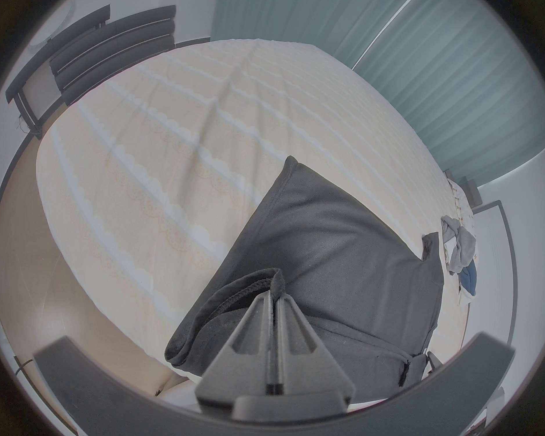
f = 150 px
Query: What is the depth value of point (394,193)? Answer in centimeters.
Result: Approximately 29.2 centimeters
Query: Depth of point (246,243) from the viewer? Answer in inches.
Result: Approximately 6.0 inches
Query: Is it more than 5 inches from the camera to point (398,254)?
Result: Yes
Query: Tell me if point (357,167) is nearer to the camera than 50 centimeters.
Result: Yes
